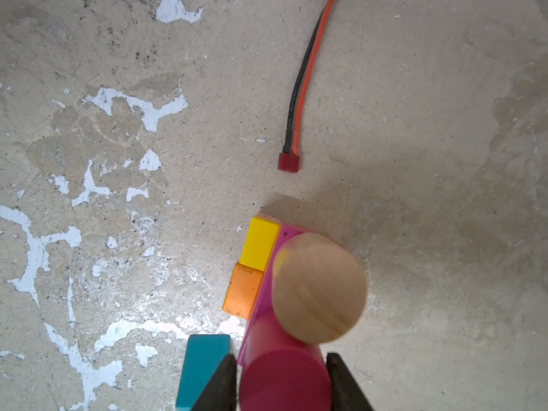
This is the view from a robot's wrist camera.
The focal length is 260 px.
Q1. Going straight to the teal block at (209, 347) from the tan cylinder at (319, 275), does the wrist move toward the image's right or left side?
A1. left

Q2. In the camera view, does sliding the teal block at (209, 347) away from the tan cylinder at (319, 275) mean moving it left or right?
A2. left

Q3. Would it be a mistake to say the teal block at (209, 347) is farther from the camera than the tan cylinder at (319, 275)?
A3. no

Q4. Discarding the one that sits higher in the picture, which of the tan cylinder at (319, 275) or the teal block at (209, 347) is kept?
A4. the teal block

